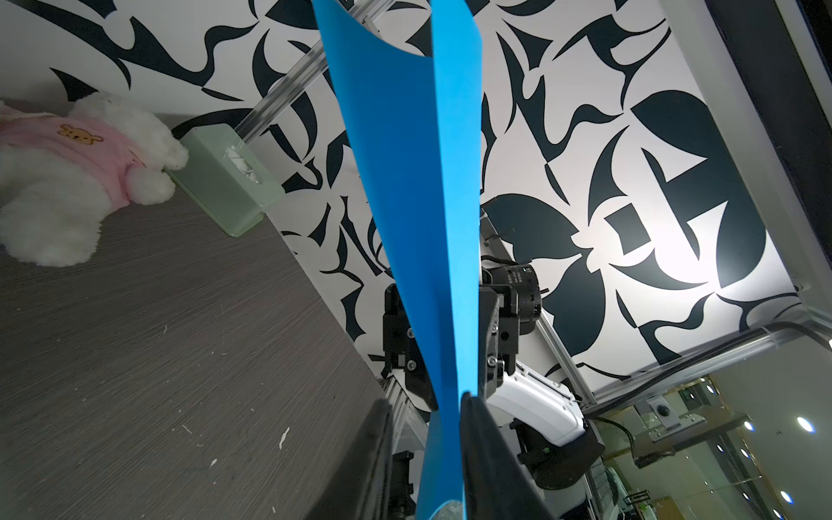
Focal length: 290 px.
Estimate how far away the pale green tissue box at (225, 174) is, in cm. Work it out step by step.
Real span ≈ 15.2 cm
Opposite edges: (197, 203), (250, 150)
Span in pixels = √((250 − 197)² + (203 − 150)²) = 75 px
Depth = focal length × real span / span in pixels = 290 × 15.2 / 75 = 58.8 cm
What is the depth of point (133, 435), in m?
0.353
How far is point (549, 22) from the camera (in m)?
0.608
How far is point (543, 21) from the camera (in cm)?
61.0
